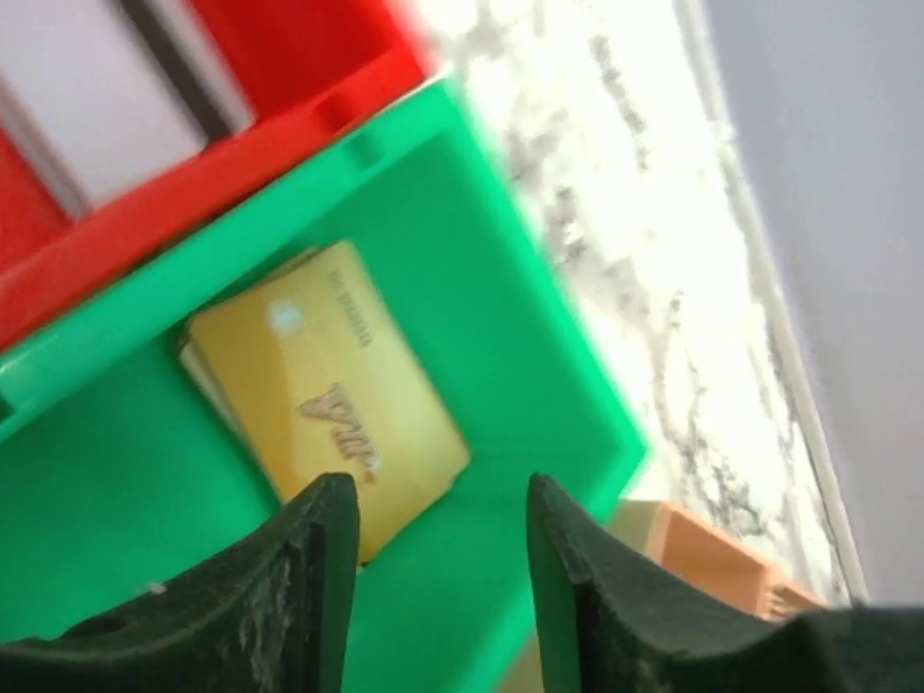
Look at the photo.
* **the green bin @ x=68, y=480 left-right relation to gripper:** Left
* **fingertips to the gold card @ x=299, y=360 along approach axis:** 0.064 m
* **fingertip-to-gold card @ x=299, y=360 lateral offset:** Left 0.044 m
* **end effector to the green bin @ x=68, y=480 axial:** 0.020 m
